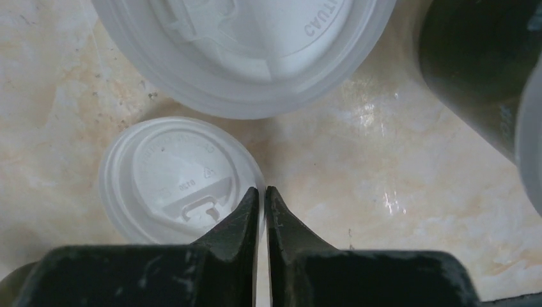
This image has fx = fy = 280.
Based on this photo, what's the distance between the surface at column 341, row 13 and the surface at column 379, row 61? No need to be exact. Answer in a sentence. It's about 2 inches.
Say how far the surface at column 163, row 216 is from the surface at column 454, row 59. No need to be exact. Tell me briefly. Looks like 6 inches.
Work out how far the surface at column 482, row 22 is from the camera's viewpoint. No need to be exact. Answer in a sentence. The depth is 3 inches.
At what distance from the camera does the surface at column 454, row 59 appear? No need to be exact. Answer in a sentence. The surface at column 454, row 59 sits about 4 inches away.
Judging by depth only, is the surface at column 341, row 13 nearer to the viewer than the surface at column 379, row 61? Yes
